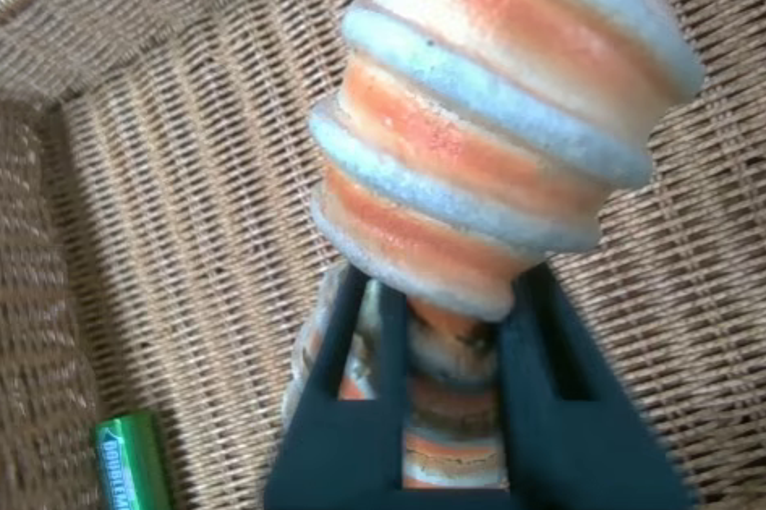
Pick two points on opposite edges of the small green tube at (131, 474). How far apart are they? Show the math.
Real span ≈ 2.9 cm
Edges: (100, 481), (163, 469)
Apparent span = √((163 − 100)² + (481 − 469)²) = 64 px
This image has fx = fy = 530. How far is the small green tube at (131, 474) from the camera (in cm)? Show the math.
Distance from the camera = focal length × real span ÷ apparent span = 530 × 2.9 ÷ 64 = 24.0 cm
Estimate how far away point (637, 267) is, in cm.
20.6
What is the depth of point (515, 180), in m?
0.079
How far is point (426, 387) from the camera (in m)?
0.096
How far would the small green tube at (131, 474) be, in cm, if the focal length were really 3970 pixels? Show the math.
Distance from the camera = focal length × real span ÷ apparent span = 3970 × 2.9 ÷ 64 = 179.9 cm
